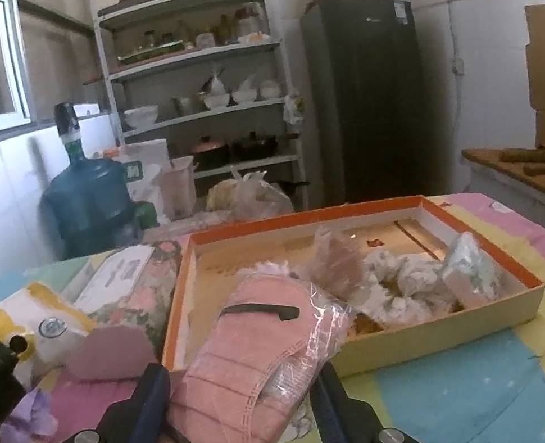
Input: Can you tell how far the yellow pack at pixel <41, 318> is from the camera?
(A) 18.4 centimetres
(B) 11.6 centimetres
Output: B
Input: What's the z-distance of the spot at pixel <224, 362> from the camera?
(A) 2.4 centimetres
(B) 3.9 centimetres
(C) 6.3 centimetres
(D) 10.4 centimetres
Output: D
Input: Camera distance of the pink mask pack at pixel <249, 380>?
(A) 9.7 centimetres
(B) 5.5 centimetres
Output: A
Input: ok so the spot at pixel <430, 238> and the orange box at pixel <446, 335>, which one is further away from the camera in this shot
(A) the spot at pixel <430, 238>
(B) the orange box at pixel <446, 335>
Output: A
